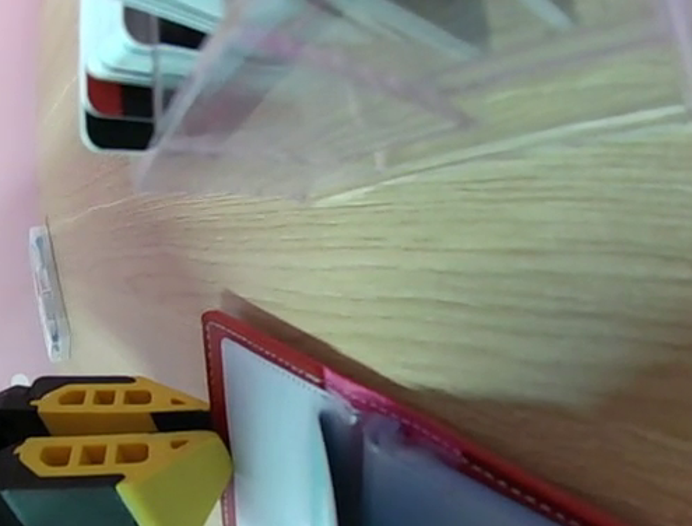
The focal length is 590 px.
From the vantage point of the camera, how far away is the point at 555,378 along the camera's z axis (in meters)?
0.084

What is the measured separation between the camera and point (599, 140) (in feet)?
0.244

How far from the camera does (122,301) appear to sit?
0.923 ft

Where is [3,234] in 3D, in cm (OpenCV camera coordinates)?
(-37.2, -4.0, 56.0)

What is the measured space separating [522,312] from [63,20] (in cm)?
43.3

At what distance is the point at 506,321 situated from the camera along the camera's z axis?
0.092 metres

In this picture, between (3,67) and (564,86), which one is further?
(3,67)

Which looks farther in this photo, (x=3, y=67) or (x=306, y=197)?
(x=3, y=67)

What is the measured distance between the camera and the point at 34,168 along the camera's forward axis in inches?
22.59

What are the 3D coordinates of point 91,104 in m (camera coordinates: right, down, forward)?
(-0.035, -0.023, 0.074)

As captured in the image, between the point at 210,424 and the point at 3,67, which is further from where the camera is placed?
the point at 3,67

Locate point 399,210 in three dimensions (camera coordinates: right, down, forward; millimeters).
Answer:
(10, -10, 110)

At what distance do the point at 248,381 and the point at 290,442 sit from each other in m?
0.024

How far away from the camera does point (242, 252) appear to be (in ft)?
0.535

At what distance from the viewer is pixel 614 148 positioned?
2.87 inches

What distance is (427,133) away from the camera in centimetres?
9.7

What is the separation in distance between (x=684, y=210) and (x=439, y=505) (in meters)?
0.068

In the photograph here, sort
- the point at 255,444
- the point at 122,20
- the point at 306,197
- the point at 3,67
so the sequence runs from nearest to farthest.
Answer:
the point at 122,20, the point at 306,197, the point at 255,444, the point at 3,67

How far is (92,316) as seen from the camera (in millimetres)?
347

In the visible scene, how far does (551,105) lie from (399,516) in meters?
0.082

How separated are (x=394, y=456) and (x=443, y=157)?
0.186 ft

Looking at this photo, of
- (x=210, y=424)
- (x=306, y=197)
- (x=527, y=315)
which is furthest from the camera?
(x=210, y=424)

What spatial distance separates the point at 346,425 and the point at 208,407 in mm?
74
